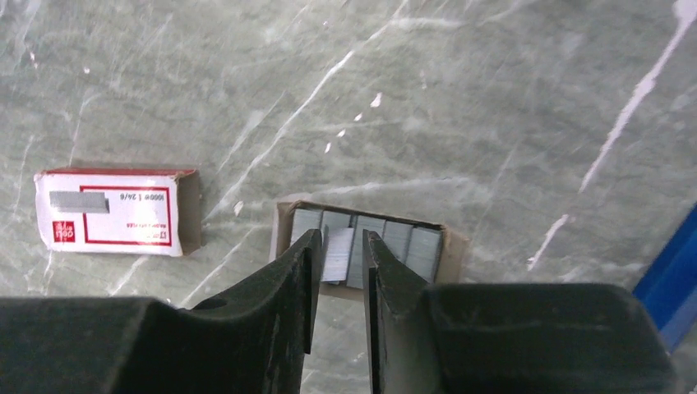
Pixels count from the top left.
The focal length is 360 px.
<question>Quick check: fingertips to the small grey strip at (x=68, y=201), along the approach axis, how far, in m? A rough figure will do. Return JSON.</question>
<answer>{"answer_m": 0.02}</answer>
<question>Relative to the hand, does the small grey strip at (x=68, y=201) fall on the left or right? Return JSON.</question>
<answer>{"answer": "left"}</answer>
